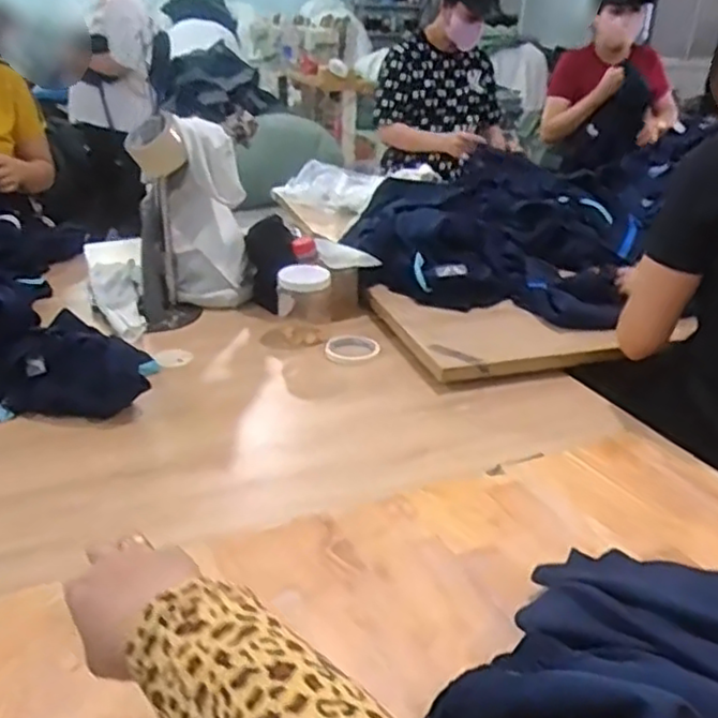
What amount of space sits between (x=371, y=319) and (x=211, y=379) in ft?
1.213

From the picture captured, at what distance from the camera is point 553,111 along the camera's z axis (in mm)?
2531

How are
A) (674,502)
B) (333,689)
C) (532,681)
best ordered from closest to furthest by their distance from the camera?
(333,689), (532,681), (674,502)

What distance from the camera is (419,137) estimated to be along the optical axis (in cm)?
217.9

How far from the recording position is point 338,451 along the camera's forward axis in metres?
1.029

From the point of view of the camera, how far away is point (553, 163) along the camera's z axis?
263.0 centimetres

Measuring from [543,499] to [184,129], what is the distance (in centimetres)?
90.5

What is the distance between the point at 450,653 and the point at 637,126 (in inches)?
86.17

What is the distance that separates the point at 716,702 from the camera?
476mm

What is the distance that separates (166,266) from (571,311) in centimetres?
75.5

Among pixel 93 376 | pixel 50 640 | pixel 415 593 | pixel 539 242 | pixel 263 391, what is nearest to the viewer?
pixel 50 640

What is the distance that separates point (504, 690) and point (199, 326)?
1015 millimetres

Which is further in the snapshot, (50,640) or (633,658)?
(50,640)

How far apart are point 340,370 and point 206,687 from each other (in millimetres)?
937

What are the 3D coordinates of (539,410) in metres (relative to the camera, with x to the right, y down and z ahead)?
(0.272, 0.078, 1.106)

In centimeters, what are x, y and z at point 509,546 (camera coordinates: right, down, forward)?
(17.0, 21.1, 82.8)

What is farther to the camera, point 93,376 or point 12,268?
point 12,268

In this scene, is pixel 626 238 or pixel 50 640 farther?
pixel 626 238

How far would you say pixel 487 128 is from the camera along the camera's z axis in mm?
2378

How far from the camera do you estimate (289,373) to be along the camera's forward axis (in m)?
1.220

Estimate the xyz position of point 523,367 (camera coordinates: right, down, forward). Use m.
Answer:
(0.268, 0.013, 1.199)

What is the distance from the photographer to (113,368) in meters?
1.076

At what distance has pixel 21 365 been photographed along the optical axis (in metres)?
1.045
